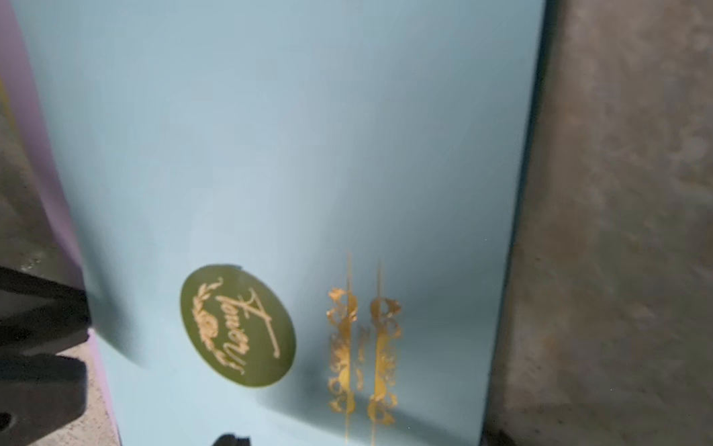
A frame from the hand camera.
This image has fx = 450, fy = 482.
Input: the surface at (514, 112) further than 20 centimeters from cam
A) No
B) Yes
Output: A)
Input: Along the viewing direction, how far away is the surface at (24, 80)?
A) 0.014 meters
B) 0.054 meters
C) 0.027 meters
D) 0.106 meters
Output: D)
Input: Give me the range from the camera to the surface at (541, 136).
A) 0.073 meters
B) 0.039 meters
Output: A)
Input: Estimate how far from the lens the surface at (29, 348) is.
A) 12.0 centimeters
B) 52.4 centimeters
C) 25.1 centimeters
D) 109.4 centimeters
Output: A)
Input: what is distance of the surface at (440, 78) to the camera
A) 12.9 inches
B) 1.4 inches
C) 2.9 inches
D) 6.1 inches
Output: C)
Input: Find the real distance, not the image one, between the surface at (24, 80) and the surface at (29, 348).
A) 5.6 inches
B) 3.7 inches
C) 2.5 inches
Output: C)
